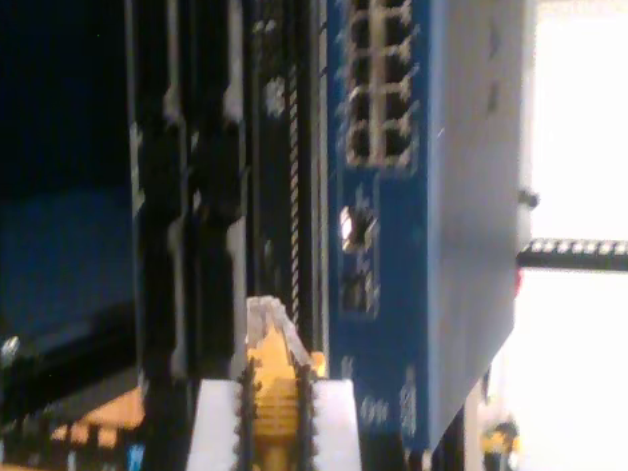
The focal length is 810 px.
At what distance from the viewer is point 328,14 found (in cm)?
33.1

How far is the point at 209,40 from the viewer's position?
33.7 cm

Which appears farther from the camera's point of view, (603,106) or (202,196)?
(603,106)

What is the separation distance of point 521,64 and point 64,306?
32.4 cm

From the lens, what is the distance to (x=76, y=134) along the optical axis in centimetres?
49.7

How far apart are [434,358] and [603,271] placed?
2.361 ft

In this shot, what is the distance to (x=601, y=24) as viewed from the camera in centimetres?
290.3

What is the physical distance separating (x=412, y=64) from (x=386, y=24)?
1.9 cm

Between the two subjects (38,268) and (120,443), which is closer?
(120,443)

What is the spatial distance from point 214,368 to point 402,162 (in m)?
0.124

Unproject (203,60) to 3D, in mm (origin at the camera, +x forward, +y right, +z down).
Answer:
(340, -46, -74)

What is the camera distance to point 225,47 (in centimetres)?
33.4

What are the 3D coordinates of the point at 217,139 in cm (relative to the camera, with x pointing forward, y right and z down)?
(34.3, -4.1, -4.1)

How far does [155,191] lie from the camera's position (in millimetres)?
360

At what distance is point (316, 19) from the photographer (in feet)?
1.073

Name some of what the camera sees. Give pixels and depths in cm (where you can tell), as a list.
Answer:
- blue switch [381, 240]: 33.5 cm
- yellow-orange cable [277, 427]

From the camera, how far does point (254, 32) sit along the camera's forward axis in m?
0.330

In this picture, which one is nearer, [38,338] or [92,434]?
[92,434]
